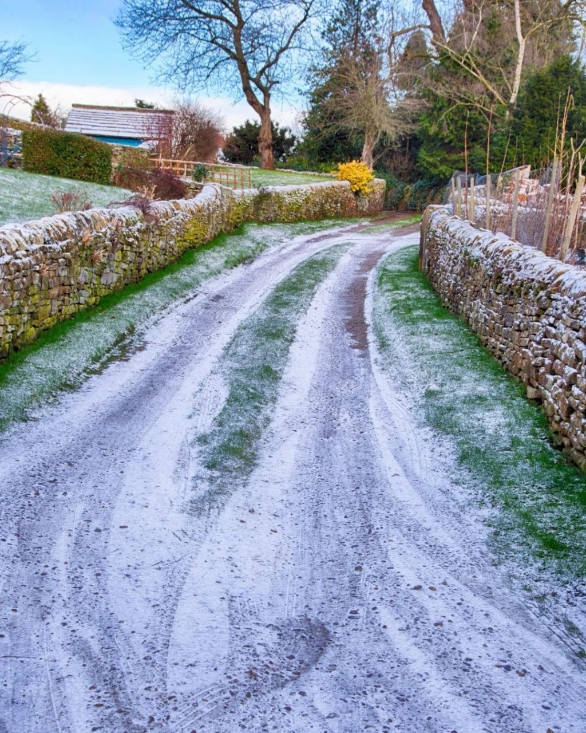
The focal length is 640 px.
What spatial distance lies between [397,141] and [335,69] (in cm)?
607

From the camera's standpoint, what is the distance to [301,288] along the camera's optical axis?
14688 millimetres

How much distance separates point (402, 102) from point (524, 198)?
914 inches

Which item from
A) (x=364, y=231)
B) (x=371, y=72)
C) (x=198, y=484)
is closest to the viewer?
(x=198, y=484)

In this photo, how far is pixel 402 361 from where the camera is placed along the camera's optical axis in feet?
31.9

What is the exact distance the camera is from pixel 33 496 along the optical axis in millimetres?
5445

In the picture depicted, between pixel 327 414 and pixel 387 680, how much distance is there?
14.0ft

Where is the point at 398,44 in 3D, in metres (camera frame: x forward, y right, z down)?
(39.28, 6.47, -19.81)

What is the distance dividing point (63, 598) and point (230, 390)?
13.9 ft

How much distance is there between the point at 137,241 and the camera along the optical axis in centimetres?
1295

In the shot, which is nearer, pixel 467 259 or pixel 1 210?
pixel 467 259

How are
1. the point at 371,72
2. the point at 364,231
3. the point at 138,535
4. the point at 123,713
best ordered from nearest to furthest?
the point at 123,713 → the point at 138,535 → the point at 364,231 → the point at 371,72

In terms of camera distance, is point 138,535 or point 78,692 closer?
point 78,692

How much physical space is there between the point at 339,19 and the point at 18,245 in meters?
39.4

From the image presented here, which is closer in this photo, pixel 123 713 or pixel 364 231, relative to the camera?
pixel 123 713

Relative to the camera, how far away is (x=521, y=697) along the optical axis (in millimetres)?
3611

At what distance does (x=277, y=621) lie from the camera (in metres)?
4.22

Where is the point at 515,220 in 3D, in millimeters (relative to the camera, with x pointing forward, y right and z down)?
(10734, 3746, -2463)

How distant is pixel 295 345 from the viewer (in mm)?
10523

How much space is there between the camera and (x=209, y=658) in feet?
12.6

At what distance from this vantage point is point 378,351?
34.0ft

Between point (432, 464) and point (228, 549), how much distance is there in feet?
8.15

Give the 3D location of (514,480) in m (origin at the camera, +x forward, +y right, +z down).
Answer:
(6.02, 2.09, 1.07)
